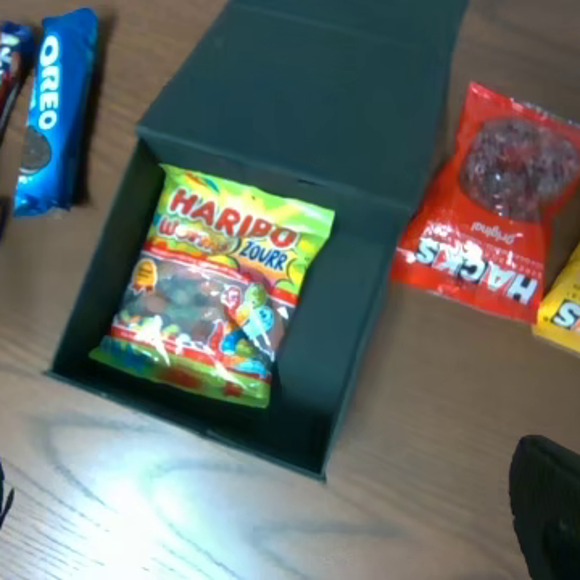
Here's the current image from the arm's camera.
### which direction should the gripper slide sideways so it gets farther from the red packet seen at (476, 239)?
Left.

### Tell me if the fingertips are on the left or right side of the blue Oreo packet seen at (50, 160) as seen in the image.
Right.

